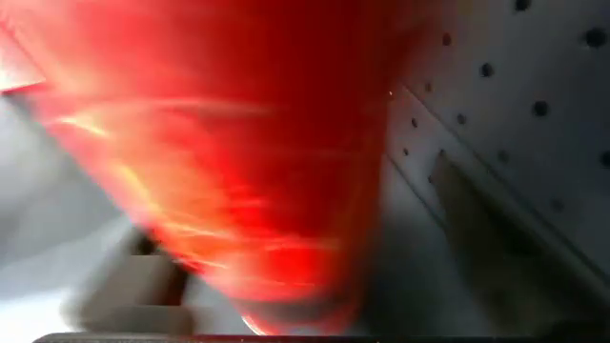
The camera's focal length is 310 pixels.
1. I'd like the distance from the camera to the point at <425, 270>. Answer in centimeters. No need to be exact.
About 18 centimeters
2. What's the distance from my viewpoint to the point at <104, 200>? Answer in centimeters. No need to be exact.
About 21 centimeters
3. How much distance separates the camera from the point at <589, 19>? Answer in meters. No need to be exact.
About 0.09 meters
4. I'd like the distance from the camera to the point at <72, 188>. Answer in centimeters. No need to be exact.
About 22 centimeters
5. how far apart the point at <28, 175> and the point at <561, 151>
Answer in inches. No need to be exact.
About 12 inches
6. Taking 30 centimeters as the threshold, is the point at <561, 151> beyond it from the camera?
No
